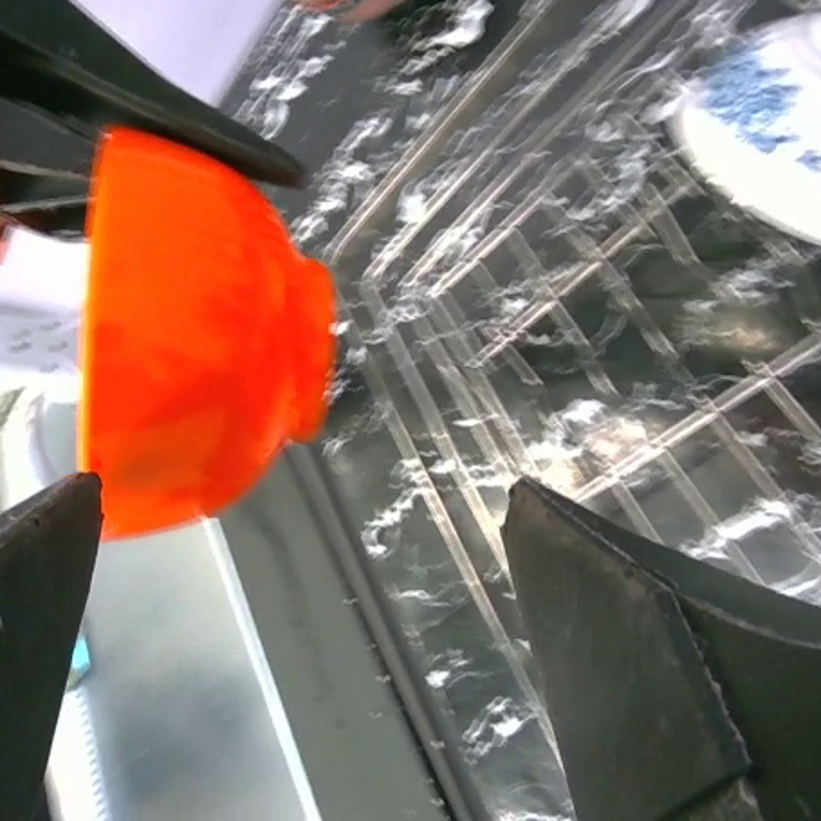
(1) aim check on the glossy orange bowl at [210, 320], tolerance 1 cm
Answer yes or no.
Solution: no
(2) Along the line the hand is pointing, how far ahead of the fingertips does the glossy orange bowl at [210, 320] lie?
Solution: 2.9 cm
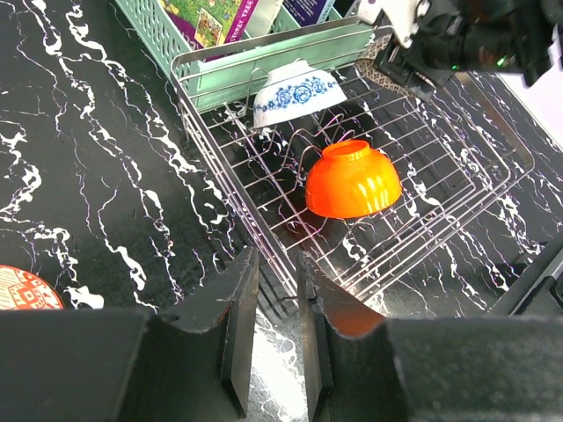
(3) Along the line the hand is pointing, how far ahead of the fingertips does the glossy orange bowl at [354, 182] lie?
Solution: 17.8 cm
